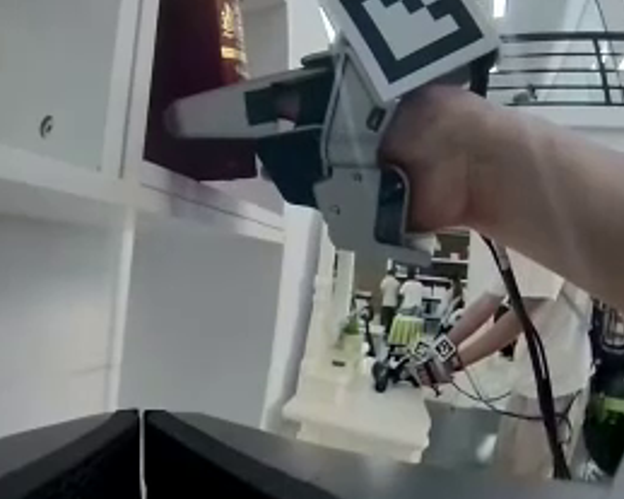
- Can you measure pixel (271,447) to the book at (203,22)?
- Approximately 25.0 cm.
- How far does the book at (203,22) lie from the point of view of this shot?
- Approximately 21.8 cm.
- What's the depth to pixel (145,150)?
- Approximately 23.9 cm.
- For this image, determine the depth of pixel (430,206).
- Approximately 21.2 cm.
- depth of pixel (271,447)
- Approximately 8.9 cm.
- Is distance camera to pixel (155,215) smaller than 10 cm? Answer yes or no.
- No.
